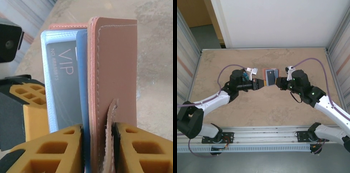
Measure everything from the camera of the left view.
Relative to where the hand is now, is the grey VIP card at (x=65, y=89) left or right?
left
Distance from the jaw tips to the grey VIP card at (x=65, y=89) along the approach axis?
2.1 cm
